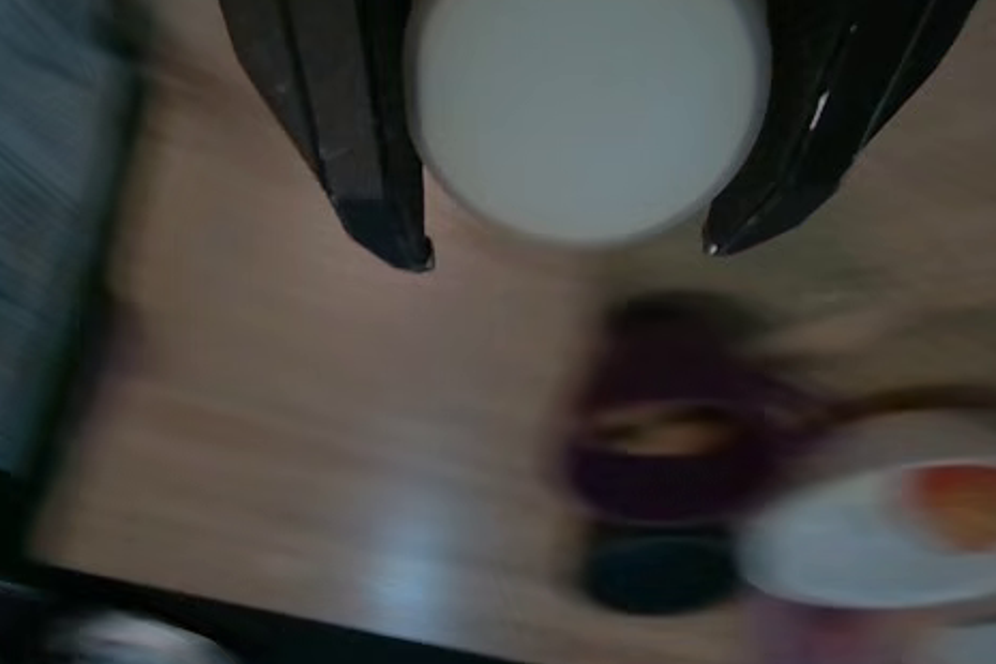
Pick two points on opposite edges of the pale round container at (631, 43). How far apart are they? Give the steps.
Real span ≈ 3.1 cm
Edge pixels: (408, 43), (767, 43)
Span in pixels = 767 - 408 = 359 px
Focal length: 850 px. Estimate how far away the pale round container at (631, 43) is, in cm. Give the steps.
Distance = focal length · real span / span in pixels = 850 · 3.1 / 359 = 7.3 cm
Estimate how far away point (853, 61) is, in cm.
7.1
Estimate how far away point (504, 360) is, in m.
0.40
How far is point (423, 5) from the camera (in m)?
0.07
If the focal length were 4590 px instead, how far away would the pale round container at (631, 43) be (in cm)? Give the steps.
Distance = focal length · real span / span in pixels = 4590 · 3.1 / 359 = 39.6 cm
